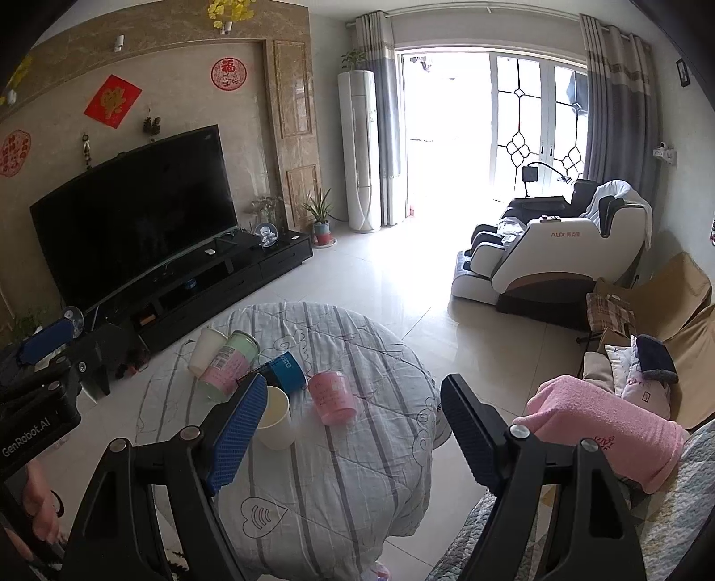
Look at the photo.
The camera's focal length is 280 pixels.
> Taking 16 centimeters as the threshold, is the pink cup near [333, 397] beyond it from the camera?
yes
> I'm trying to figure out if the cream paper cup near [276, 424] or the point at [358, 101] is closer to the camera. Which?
the cream paper cup near [276, 424]
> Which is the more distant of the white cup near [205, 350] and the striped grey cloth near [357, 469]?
the white cup
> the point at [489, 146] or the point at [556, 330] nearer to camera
the point at [556, 330]
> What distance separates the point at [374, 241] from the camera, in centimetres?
265 centimeters
